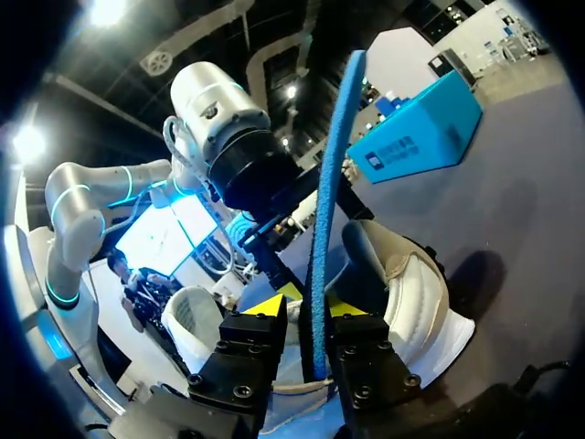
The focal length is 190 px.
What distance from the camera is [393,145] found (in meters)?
0.392

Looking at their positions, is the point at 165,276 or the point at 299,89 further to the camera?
the point at 299,89

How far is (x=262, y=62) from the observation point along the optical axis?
13.496 feet

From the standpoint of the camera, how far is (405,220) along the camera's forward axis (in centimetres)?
29.5

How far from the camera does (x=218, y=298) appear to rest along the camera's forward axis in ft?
11.501

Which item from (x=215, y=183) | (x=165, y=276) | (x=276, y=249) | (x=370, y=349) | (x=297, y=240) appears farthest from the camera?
(x=276, y=249)

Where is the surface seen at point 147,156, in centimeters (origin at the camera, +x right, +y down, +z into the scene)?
(-452.7, -195.7, 388.3)

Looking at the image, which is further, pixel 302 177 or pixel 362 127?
pixel 362 127

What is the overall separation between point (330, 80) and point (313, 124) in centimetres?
205.7

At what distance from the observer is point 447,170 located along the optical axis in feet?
0.945

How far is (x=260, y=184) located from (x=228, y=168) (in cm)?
3.2

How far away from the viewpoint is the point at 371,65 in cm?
429.9

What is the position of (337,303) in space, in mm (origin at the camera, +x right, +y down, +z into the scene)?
(19, 45, 103)

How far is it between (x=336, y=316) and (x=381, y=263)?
0.035 m

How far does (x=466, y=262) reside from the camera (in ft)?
0.458

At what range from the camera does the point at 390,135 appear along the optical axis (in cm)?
37.3

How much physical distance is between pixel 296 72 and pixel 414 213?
734.1 centimetres
